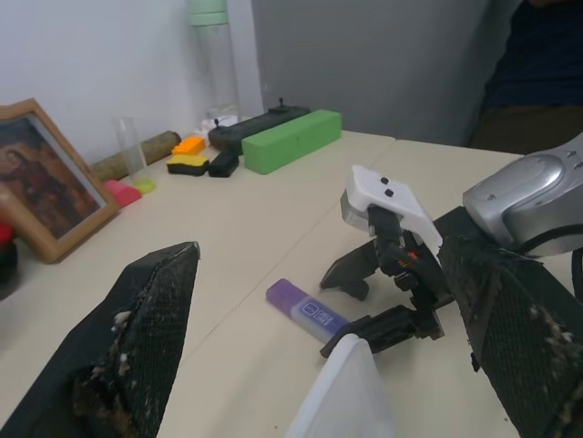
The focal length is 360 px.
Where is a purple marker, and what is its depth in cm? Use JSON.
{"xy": [306, 310], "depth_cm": 31.4}
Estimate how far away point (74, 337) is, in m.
0.06
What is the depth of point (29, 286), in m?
0.40
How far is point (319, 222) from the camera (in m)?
0.45
